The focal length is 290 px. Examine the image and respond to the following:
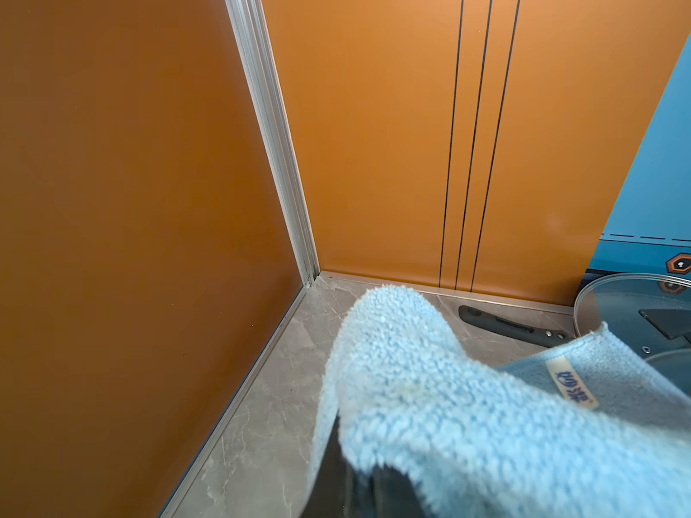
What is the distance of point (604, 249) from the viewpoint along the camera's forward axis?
1.671 ft

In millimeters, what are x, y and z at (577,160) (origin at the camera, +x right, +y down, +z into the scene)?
(379, -150, 446)

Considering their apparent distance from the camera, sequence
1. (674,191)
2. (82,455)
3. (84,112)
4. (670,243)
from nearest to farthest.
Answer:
(84,112)
(82,455)
(674,191)
(670,243)

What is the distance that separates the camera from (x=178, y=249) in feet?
1.450

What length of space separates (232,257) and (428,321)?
0.503 metres

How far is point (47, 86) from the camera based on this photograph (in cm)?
29.0

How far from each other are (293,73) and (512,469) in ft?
1.986

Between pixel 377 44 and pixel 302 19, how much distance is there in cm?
13.0

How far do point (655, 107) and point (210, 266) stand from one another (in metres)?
0.705

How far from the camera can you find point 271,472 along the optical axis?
0.440m

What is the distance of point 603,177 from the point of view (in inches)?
17.56

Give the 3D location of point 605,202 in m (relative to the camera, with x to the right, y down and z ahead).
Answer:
(0.445, -0.091, 0.466)

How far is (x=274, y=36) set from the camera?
506 mm

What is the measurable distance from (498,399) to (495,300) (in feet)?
2.044

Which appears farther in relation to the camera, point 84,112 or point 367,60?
point 367,60

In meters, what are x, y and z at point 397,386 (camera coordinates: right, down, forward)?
(0.013, 0.030, 0.073)

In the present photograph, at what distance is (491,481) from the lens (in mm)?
61

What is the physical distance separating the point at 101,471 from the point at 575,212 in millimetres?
788

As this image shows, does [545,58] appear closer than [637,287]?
Yes

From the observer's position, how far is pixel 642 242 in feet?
1.576

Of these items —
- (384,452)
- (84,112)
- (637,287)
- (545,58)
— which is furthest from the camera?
(637,287)

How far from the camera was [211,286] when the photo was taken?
0.505 meters

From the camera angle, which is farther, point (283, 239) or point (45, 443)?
point (283, 239)
